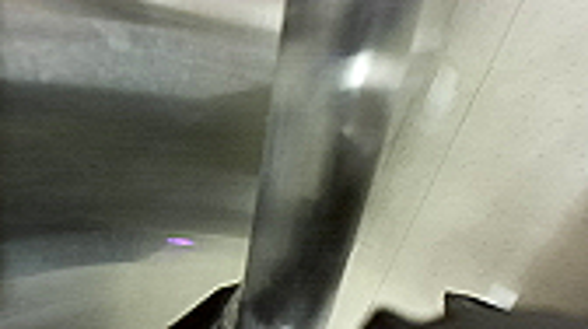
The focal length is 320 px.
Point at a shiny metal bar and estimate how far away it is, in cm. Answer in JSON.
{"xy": [344, 36], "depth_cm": 8.4}
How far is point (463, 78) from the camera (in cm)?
73.8
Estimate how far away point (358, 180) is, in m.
0.099
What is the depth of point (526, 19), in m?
0.669
